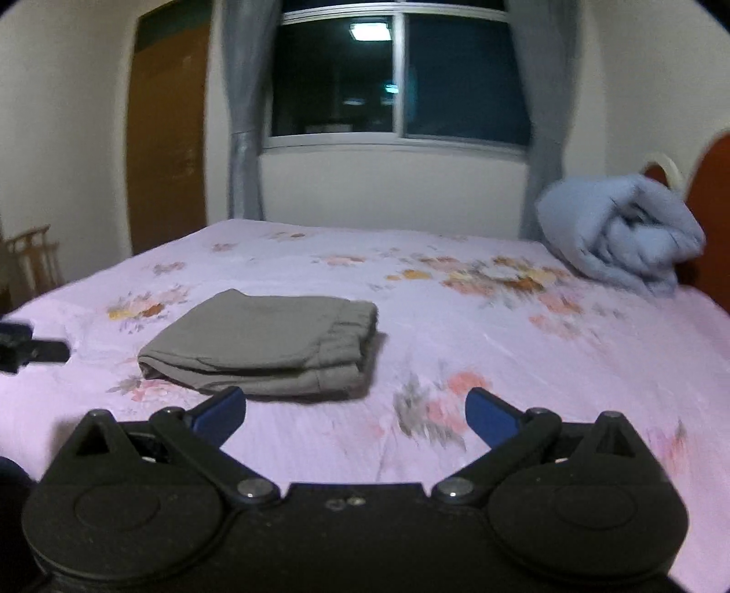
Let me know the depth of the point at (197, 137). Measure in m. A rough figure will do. It's 1.74 m away.
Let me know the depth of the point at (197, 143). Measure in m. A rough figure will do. It's 1.76 m away.
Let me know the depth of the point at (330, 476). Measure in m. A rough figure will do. It's 0.27 m away.
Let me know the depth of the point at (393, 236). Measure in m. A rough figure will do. It's 1.21 m away.
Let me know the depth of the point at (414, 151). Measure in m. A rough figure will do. It's 1.65 m away.
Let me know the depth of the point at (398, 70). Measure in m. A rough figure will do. It's 1.52 m away.
